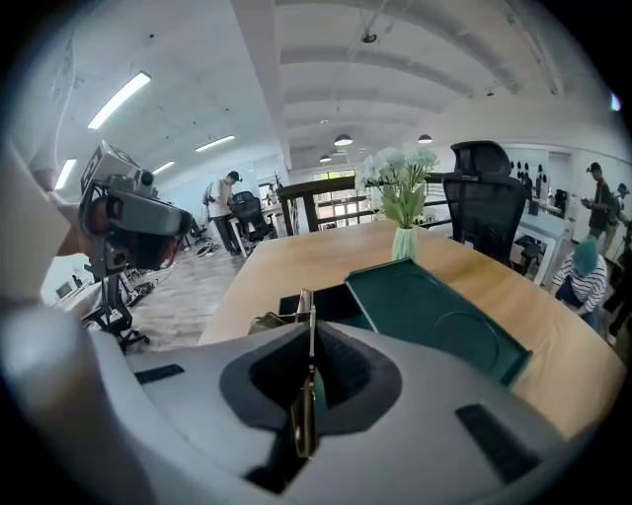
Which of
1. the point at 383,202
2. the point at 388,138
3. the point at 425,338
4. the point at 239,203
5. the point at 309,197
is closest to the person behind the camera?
the point at 425,338

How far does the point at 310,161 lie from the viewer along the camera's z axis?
583.1cm

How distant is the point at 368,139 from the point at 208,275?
6.74 m

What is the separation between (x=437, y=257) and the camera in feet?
1.21

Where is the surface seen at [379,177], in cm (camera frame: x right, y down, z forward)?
(12.0, -13.7, 24.8)

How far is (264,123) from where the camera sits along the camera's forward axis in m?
3.75

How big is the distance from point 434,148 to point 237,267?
24.337 feet

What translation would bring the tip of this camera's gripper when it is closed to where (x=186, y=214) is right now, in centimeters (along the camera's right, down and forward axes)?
(-11.8, -8.8, 1.0)

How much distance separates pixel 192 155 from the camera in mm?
3775

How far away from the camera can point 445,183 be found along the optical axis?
0.68 metres

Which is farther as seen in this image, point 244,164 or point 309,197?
point 244,164

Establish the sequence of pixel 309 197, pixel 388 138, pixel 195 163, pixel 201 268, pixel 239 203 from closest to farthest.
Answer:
pixel 309 197 < pixel 239 203 < pixel 201 268 < pixel 195 163 < pixel 388 138

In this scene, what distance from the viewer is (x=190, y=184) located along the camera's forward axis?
4.29m

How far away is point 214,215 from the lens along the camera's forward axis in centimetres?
240.1

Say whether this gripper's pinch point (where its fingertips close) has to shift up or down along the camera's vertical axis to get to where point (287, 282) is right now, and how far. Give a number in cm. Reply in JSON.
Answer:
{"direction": "down", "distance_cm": 3.3}

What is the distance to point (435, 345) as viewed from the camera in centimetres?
11.6

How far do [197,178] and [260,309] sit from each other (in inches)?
250.75

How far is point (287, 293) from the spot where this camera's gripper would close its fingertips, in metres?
0.26

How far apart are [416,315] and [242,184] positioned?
576.3 centimetres

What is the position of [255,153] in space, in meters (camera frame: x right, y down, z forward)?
(-2.004, -3.274, 4.295)

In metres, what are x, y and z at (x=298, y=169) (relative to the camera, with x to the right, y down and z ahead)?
(-0.717, -3.596, 6.069)

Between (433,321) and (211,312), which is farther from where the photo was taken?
(211,312)

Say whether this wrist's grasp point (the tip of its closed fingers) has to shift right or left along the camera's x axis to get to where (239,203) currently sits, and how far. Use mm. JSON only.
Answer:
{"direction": "left", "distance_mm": 1145}

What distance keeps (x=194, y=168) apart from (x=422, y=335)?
21.880 feet

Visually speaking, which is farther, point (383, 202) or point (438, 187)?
point (438, 187)

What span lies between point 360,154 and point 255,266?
696.1 centimetres

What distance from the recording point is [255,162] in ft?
14.65
